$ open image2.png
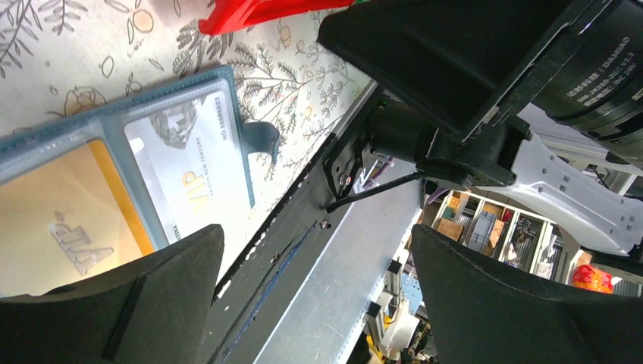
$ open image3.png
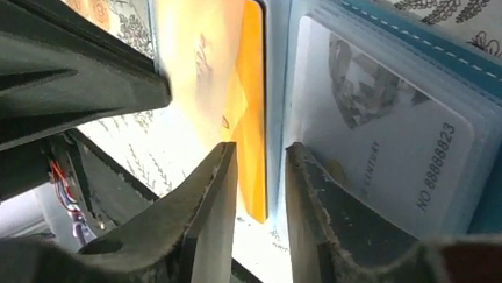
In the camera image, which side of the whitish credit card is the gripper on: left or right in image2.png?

Right.

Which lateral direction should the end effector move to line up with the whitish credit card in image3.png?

Right.

